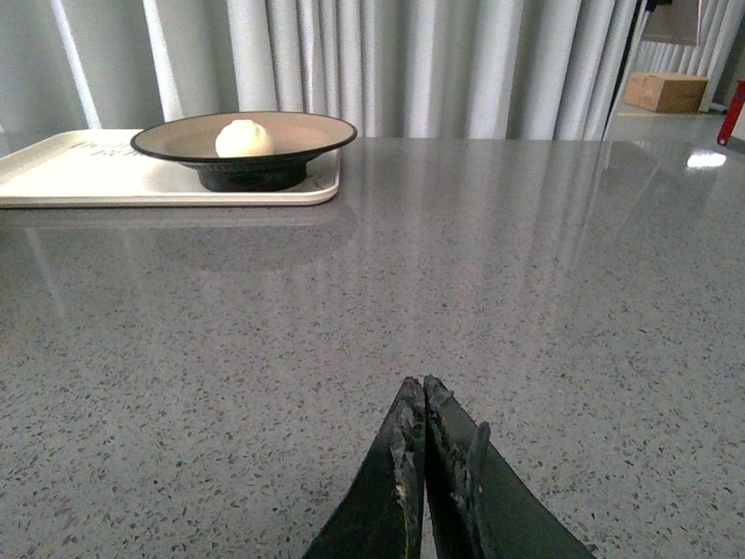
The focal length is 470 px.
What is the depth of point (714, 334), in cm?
27.4
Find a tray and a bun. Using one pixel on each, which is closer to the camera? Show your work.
Tray: pixel (70, 175), depth ≈ 49.8 cm
Bun: pixel (242, 139), depth ≈ 44.9 cm
Compare the depths: 44.9 < 49.8
Closer to the camera: bun
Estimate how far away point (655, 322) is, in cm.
28.5
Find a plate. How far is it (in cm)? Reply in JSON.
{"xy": [176, 142], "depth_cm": 49.2}
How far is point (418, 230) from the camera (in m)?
0.396
